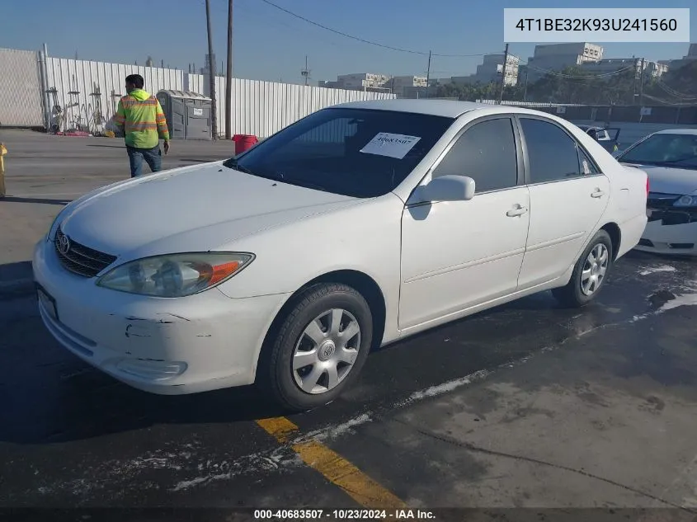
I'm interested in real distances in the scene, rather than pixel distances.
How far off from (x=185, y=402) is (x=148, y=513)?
876mm

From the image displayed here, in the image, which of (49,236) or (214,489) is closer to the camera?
(214,489)

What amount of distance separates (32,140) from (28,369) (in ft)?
62.1

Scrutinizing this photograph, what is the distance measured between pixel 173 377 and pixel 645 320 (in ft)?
13.2

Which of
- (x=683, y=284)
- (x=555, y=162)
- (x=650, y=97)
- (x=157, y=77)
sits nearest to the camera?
(x=555, y=162)

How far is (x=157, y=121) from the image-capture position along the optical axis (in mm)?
7574

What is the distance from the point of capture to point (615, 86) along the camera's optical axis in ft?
233

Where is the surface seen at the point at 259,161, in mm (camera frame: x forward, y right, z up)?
(4121, -634, 710)

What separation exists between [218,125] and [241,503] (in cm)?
2880

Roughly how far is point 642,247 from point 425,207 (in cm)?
468

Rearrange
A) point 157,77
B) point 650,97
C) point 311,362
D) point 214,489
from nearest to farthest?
point 214,489
point 311,362
point 157,77
point 650,97

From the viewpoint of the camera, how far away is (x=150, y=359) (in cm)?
261

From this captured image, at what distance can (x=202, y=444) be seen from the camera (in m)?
2.81

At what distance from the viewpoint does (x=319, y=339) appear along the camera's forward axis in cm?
303

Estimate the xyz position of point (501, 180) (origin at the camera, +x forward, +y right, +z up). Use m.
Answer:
(3.95, 1.04, 0.55)

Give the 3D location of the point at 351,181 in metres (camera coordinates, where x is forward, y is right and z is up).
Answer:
(3.54, 0.02, 0.49)

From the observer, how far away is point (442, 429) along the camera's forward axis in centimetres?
307

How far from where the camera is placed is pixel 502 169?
157 inches

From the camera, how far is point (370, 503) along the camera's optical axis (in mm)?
2463

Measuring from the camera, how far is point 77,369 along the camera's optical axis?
135 inches

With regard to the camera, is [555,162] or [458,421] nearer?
[458,421]

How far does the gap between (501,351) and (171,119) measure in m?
24.0

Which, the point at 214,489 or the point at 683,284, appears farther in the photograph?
the point at 683,284
